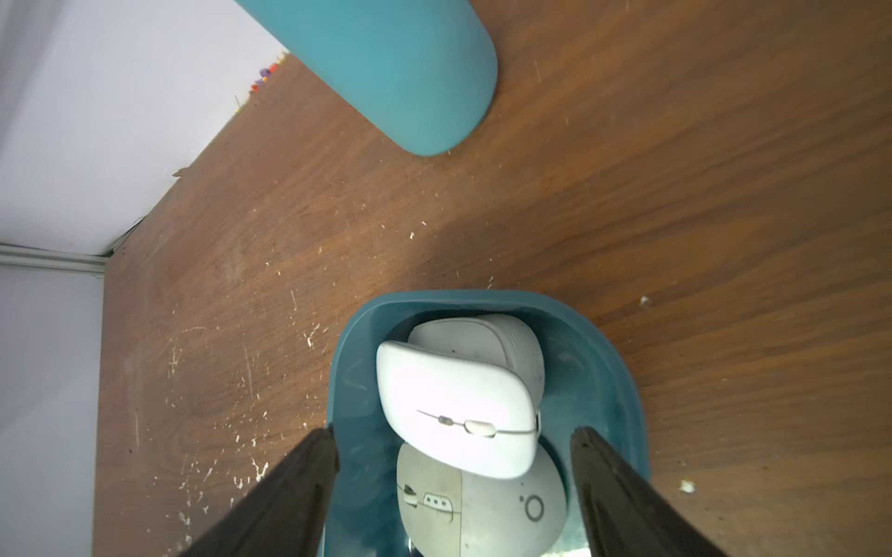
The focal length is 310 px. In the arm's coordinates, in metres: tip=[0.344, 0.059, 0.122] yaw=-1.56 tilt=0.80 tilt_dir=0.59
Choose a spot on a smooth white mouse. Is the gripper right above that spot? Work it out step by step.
Smooth white mouse: at (459, 409)
Where the gripper would land: (510, 409)
Offset right in the picture: about -0.025 m
Offset up in the picture: about -0.003 m
Picture right, in the arm's axes = (cos(yaw), sin(yaw)) = (cos(-1.56), sin(-1.56)) = (0.011, -1.000)
Picture up, in the arm's axes = (-sin(yaw), cos(yaw)) = (1.000, 0.011)
Move = offset right * picture right + offset up * picture up = -0.025 * (0.011, -1.000) + (-0.003) * (1.000, 0.011) = (-0.003, 0.025) m
New position = tip + move = (0.344, 0.059) + (-0.003, 0.025) = (0.341, 0.084) m
Distance to move = sqrt((-0.003)^2 + 0.025^2) = 0.025 m
Lined up (within 0.02 m)? 0.025 >= 0.02, so no
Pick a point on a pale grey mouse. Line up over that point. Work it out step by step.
Pale grey mouse: at (483, 507)
Where the gripper would land: (510, 409)
Offset right in the picture: about -0.023 m
Offset up in the picture: about -0.051 m
Picture right, in the arm's axes = (cos(yaw), sin(yaw)) = (cos(-1.56), sin(-1.56)) = (0.011, -1.000)
Picture up, in the arm's axes = (-sin(yaw), cos(yaw)) = (1.000, 0.011)
Move = offset right * picture right + offset up * picture up = -0.023 * (0.011, -1.000) + (-0.051) * (1.000, 0.011) = (-0.051, 0.022) m
New position = tip + move = (0.344, 0.059) + (-0.051, 0.022) = (0.293, 0.081) m
Distance to move = sqrt((-0.051)^2 + 0.022^2) = 0.056 m
Lined up before moving (within 0.02 m)? 0.056 >= 0.02, so no
